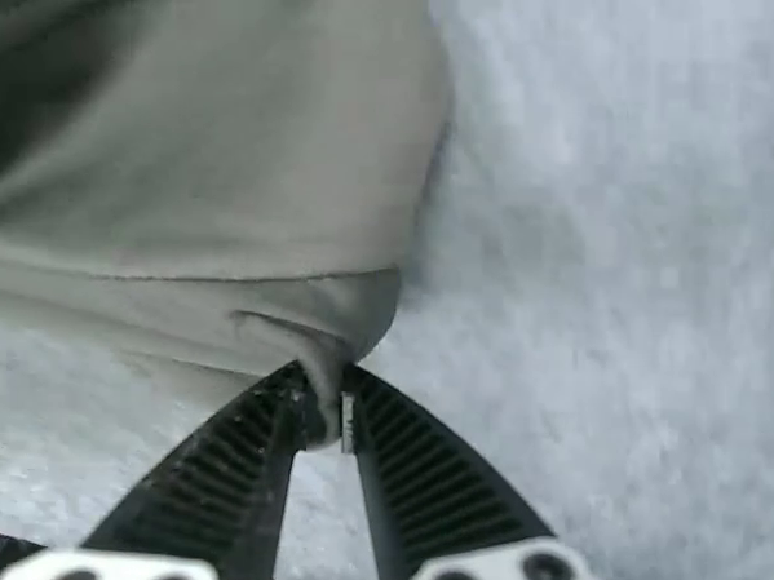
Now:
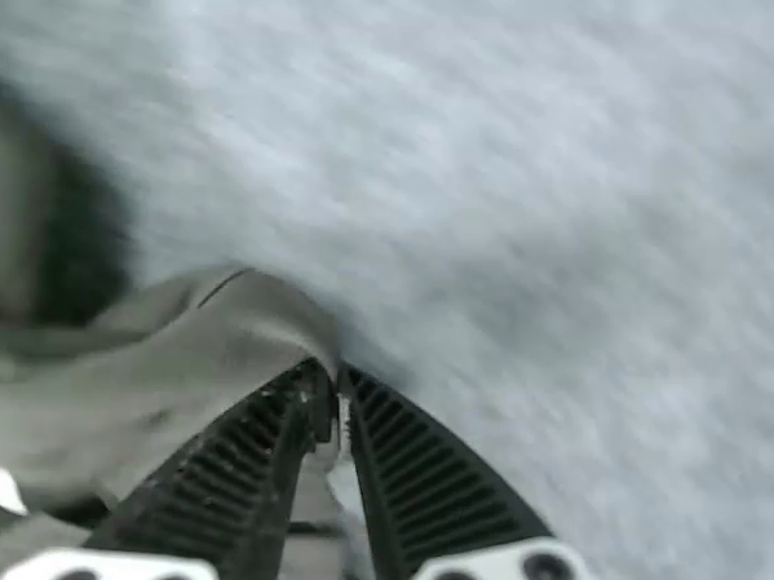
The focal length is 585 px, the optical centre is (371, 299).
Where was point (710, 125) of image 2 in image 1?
out of view
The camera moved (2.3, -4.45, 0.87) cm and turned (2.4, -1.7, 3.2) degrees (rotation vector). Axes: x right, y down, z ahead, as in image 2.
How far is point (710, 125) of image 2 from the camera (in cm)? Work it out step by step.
Match in image 1: out of view, so can't triangulate
Estimated depth: about 12.4 cm
